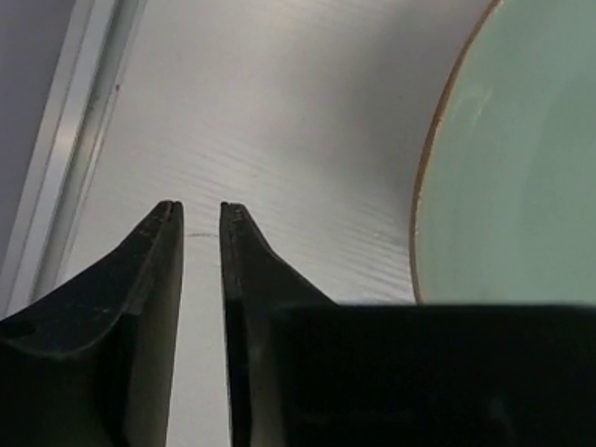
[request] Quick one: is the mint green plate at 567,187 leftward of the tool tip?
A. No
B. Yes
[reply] A
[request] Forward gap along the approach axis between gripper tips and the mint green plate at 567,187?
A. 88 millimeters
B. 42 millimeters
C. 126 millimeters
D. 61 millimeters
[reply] B
